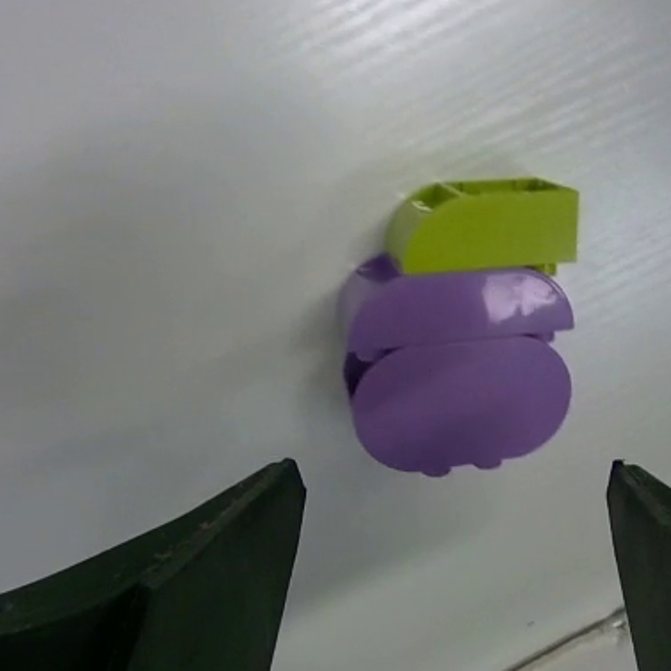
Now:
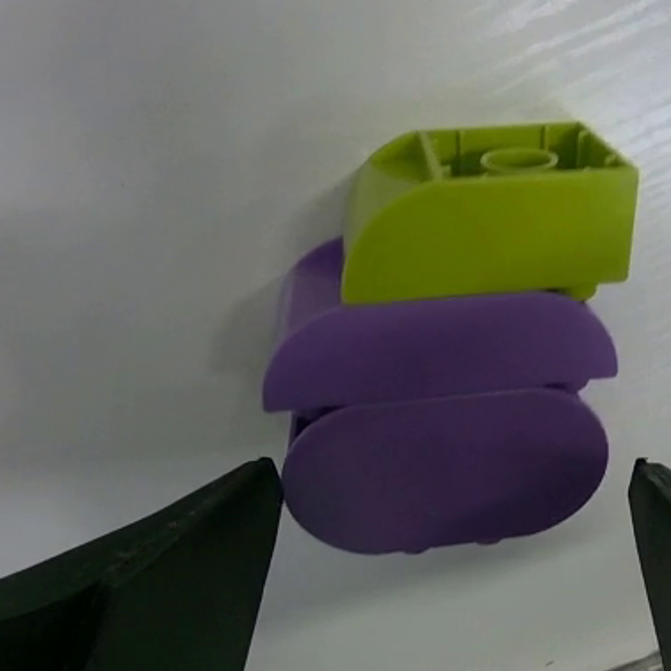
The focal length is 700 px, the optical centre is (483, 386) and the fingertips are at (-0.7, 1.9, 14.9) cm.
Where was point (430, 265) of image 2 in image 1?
[457, 248]
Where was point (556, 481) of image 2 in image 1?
[538, 406]
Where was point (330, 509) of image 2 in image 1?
[387, 428]
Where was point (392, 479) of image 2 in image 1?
[430, 404]
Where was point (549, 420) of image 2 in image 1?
[531, 360]
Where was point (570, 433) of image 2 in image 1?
[545, 369]
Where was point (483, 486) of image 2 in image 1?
[490, 410]
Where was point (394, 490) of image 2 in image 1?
[431, 412]
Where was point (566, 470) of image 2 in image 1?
[545, 398]
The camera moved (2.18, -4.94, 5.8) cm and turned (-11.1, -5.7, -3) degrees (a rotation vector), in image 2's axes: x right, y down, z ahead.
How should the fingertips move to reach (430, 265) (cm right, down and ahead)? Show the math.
In image 1: (457, 248)
Lens distortion: small
Corrected for the turn = (457, 248) rotated by (11.1, 5.7, 3) degrees = (539, 100)
Shift in y = 100 - 265 = -165 px
Pixels from centre = 100 - 386 = -286 px
Depth = (focal length * move down - pixels from centre * move ahead) / shift = (700 * (-4.94) - (-286) * 5.8) / (-165) = (-3458 - (-1658.8)) / (-165) = -1799.2 / (-165) = 10.9 cm
Right of the camera = (x - centre x) * depth / focal length = (430 - 483) * 10.9 / 700 = -0.8 cm
Down from the camera = (y - centre y) * depth / focal length = (265 - 386) * 10.9 / 700 = -1.9 cm
Offset = (right, down, depth) - fingertips = (-0.8, -1.9, 10.9) - (-0.7, 1.9, 14.9) = (-0.1, -3.8, -4.0) cm
Between the fingers? no
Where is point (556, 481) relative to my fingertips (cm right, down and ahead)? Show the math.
In image 1: (538, 406)
Lens distortion: small
Corrected for the turn = (538, 406) rotated by (11.1, 5.7, 3) degrees = (613, 273)
Shift in y = 273 - 481 = -208 px
Pixels from centre = 273 - 386 = -113 px
Depth = (focal length * move down - pixels from centre * move ahead) / shift = (700 * (-4.94) - (-113) * 5.8) / (-208) = (-3458 - (-655.4)) / (-208) = -2802.6 / (-208) = 13.5 cm
Right of the camera = (x - centre x) * depth / focal length = (556 - 483) * 13.5 / 700 = 1.4 cm
Down from the camera = (y - centre y) * depth / focal length = (481 - 386) * 13.5 / 700 = 1.8 cm
Offset = (right, down, depth) - fingertips = (1.4, 1.8, 13.5) - (-0.7, 1.9, 14.9) = (2.1, -0.1, -1.4) cm
Between the fingers? maybe
